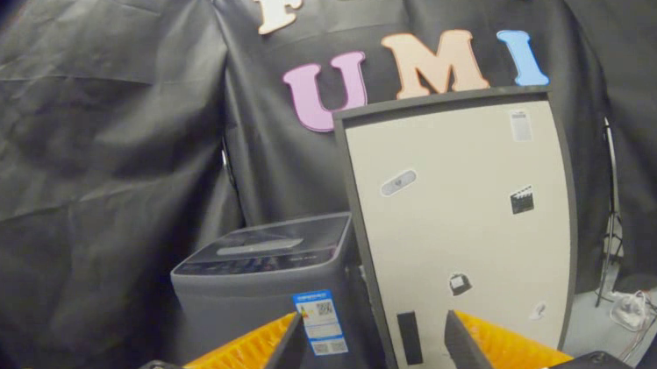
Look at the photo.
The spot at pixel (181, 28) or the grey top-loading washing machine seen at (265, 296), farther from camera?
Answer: spot at pixel (181, 28)
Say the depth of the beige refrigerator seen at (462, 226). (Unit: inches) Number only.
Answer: 14.8
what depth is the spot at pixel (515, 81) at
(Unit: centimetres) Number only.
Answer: 74.6
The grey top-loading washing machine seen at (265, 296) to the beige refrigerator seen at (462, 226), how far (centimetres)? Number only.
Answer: 31.4
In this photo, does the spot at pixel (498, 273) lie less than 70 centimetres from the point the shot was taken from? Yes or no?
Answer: Yes.
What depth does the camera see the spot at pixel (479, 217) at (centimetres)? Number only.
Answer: 37.1
